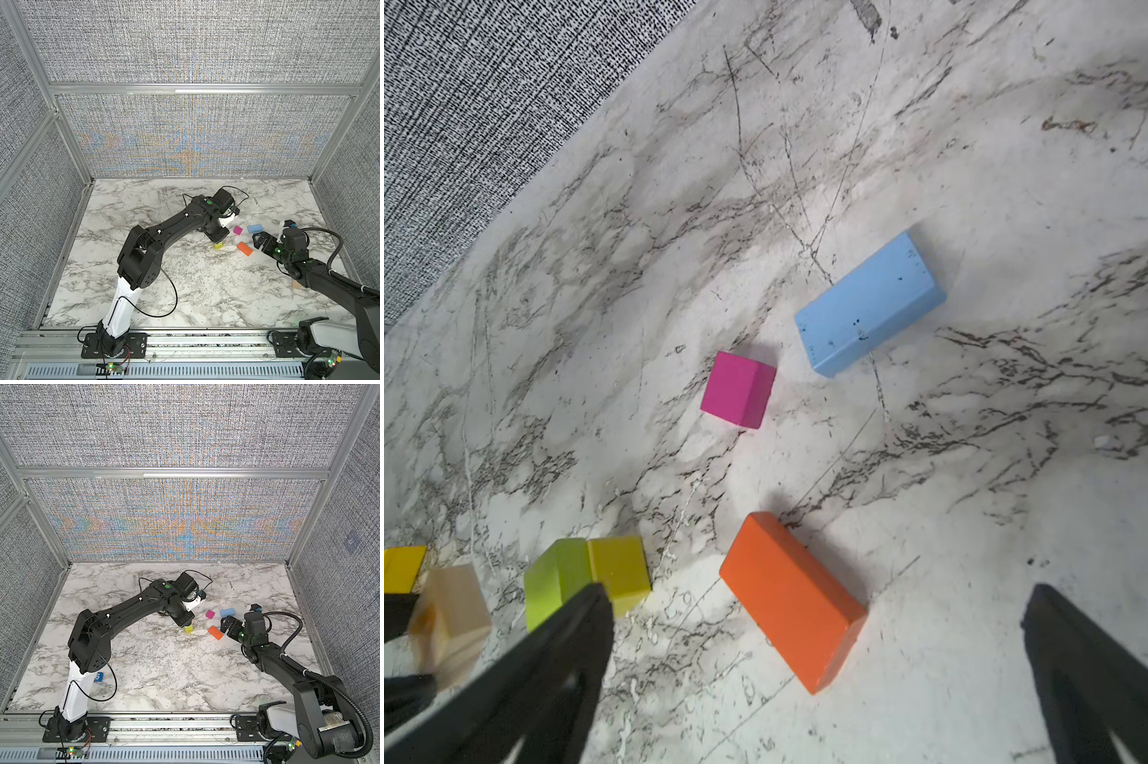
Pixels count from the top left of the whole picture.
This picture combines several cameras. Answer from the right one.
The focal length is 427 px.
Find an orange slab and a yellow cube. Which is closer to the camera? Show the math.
Orange slab: at (791, 599), depth ≈ 16.1 cm
Yellow cube: at (395, 569), depth ≈ 37.6 cm
Depths: 16.1 < 37.6
Closer: orange slab
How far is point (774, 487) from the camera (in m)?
0.197
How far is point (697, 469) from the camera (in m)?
0.226
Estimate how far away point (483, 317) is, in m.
0.447
